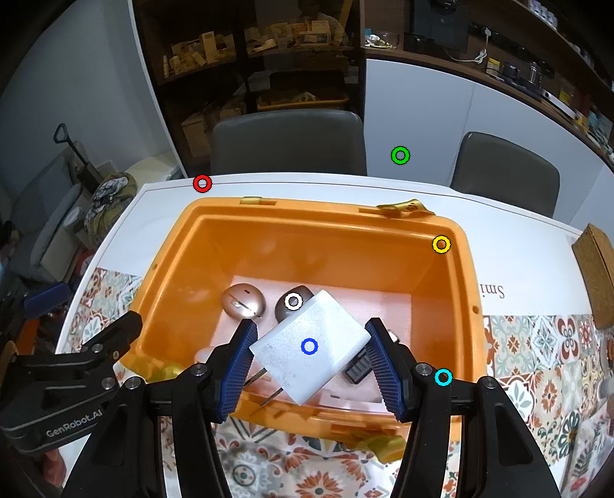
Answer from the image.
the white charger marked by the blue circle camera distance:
3.9 in
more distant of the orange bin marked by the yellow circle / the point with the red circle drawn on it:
The point with the red circle drawn on it
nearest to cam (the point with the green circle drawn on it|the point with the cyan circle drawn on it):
The point with the cyan circle drawn on it
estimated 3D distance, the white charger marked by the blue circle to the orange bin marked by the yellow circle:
7.0 in
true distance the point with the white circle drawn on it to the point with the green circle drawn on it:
30.2 in
